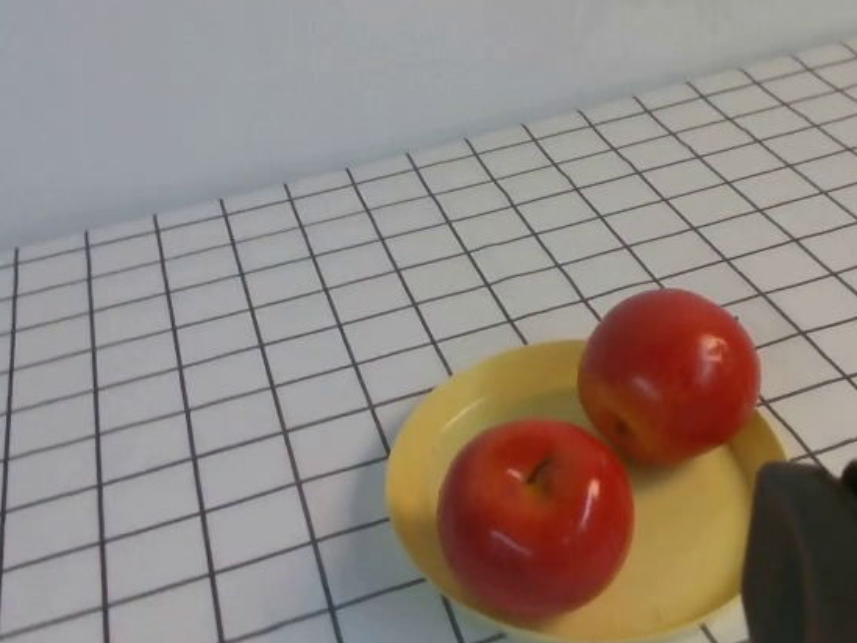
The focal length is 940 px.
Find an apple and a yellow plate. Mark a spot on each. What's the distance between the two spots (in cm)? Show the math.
Apple: pixel (537, 512), depth ≈ 36.1 cm
Yellow plate: pixel (679, 575), depth ≈ 40.6 cm
Offset in the image plane ≈ 7.3 cm
Depth offset = 40.6 - 36.1 = 4.5 cm
Straight-line distance = √(offset in the image plane² + depth offset²) = √(7.3² + 4.5²) = 8.6 cm
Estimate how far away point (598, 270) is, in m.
0.572
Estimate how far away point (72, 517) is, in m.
0.481
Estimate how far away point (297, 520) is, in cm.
46.1
